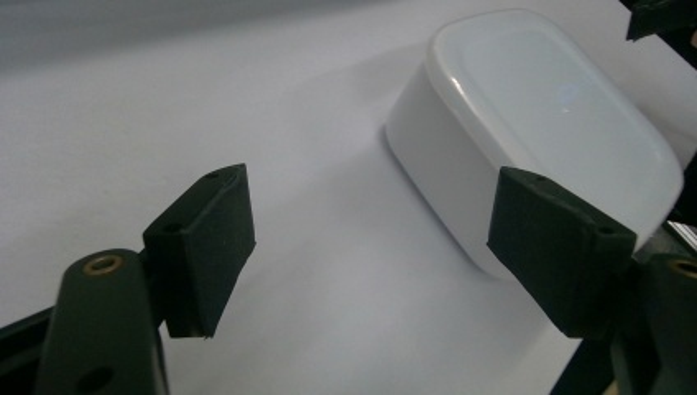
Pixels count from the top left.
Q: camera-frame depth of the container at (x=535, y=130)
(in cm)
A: It's roughly 15.3cm from the lens.
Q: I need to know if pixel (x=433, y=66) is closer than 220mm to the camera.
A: Yes.
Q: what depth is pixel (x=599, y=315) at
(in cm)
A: Pixel (x=599, y=315) sits about 7.8cm away.
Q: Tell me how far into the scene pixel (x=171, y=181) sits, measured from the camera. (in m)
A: 0.151m.
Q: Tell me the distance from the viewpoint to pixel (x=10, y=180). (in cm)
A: 13.0cm or so.
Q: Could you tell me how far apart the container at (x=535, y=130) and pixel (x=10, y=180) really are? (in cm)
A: 20.6cm or so.
